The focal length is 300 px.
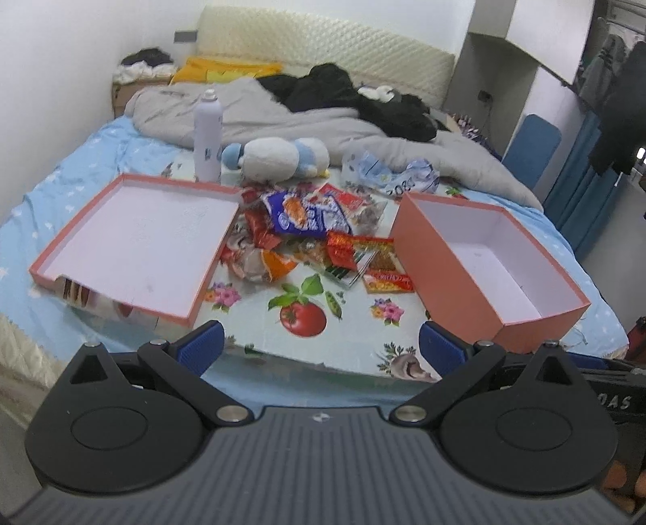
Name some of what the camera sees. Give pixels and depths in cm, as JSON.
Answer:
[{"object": "fruit-print cloth", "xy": [307, 315], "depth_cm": 44.4}, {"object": "blue packet", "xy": [301, 214], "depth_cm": 55.5}, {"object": "deep box", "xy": [485, 259], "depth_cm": 67.2}, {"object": "crumpled plastic bag", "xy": [392, 174], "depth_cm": 83.8}, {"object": "plush penguin", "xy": [283, 158], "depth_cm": 65.4}, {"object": "white spray can", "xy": [208, 135], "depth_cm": 54.5}]

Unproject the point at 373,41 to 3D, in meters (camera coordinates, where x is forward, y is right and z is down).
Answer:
(1.698, 0.339, -1.470)

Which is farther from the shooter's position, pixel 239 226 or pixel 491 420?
pixel 239 226

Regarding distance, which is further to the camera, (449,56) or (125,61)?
(449,56)

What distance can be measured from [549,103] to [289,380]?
2.443 meters

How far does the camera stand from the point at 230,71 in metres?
1.535

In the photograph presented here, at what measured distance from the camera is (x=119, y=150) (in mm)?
697

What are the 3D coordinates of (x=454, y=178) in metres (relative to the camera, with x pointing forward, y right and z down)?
(0.972, 0.459, -0.267)

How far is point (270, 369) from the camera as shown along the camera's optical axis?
36.2 centimetres

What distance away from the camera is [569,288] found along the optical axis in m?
0.467

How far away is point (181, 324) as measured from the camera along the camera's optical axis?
0.349 metres

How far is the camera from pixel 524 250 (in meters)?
0.598

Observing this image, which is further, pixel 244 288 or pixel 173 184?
pixel 173 184

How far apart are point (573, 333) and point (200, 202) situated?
911mm

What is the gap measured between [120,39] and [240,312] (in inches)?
80.69

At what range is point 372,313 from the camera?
18.61 inches

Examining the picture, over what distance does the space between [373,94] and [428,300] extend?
1.466 m

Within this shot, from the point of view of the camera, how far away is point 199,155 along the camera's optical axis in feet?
1.874
